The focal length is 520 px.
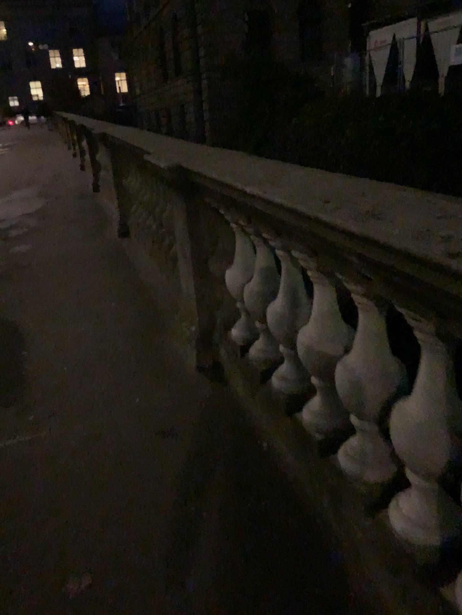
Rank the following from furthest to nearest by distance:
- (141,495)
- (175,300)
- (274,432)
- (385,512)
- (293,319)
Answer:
1. (175,300)
2. (274,432)
3. (141,495)
4. (293,319)
5. (385,512)

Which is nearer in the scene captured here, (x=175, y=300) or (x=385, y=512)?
(x=385, y=512)

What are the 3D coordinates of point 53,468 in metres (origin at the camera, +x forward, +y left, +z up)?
(2.07, 0.71, -0.68)

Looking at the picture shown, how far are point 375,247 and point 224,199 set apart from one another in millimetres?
1190

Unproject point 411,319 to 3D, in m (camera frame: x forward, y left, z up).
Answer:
(1.07, -0.38, -0.04)

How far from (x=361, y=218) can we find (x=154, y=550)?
1.24 metres

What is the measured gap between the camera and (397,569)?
127cm

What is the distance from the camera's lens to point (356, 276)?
3.85 ft

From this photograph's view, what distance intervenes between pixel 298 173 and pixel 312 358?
0.58 meters

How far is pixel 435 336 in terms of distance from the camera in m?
1.04

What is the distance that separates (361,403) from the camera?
1399 millimetres

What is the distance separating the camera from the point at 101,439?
2217 millimetres

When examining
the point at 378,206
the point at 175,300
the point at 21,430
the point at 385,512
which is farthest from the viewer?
the point at 175,300

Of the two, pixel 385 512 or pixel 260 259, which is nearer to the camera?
pixel 385 512

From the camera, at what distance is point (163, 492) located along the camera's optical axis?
1.88m

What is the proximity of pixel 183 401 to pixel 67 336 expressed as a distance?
46.0 inches

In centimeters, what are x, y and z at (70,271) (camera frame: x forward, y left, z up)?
(452, 141, 26)

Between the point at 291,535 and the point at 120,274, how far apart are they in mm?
3063

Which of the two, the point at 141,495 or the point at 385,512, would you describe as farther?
the point at 141,495

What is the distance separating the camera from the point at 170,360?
9.39 feet

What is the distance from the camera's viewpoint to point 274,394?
2033mm

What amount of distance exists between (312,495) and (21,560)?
0.97 meters

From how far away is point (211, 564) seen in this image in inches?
62.1
